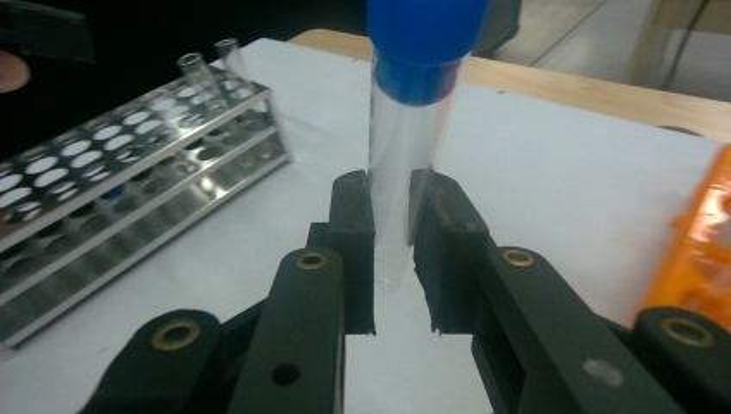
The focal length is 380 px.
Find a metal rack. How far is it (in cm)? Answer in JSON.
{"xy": [69, 187], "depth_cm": 23.7}
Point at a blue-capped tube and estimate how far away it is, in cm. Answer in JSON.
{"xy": [423, 30], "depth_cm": 4.8}
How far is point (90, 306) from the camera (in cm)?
25.8
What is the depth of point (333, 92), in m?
0.429
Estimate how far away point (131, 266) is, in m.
0.280
